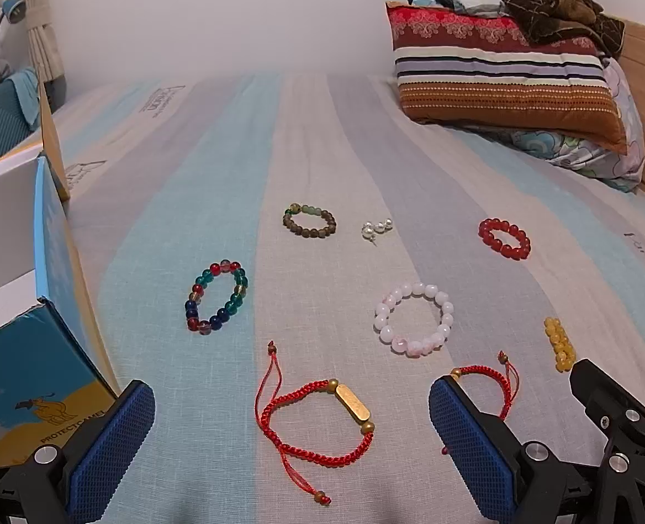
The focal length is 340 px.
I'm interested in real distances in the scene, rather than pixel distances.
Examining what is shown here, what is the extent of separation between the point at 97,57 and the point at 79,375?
1.40 m

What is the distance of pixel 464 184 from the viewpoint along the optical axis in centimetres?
51.3

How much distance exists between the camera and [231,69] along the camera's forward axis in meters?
1.08

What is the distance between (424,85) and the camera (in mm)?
791

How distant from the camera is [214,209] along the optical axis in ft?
1.26

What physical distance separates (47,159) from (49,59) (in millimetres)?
1126

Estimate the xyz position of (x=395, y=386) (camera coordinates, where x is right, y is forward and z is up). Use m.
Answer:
(0.051, 0.219, -0.084)

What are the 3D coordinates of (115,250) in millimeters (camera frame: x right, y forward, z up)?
(-216, 310, 16)

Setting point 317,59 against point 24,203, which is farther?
point 317,59

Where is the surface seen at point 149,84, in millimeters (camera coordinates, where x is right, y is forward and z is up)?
(-603, 997, 662)

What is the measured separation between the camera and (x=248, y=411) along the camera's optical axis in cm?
19.7

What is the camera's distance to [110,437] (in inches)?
2.65

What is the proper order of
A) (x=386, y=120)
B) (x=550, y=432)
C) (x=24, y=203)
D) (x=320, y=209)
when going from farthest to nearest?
(x=386, y=120)
(x=320, y=209)
(x=24, y=203)
(x=550, y=432)

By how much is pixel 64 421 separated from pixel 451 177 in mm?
584

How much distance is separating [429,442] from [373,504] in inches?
2.17

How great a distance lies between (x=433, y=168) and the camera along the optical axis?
56.1 cm

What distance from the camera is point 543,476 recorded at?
5.3 cm

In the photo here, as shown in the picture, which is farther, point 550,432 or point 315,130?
point 315,130

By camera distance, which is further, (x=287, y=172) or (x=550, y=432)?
(x=287, y=172)

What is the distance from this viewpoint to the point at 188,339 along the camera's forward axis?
0.24 metres

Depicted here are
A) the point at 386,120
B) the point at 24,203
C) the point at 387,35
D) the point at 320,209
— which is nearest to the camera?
the point at 24,203

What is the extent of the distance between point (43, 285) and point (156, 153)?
528 millimetres

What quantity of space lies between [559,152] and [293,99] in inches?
29.48
